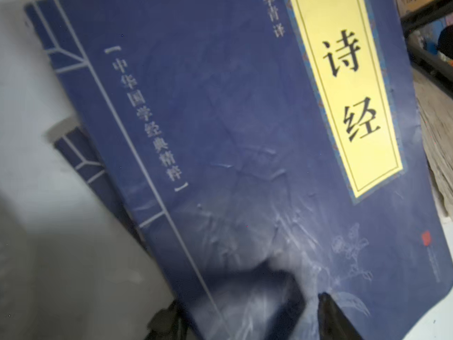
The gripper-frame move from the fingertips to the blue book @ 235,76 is 1 cm left, 8 cm up and 4 cm forward.
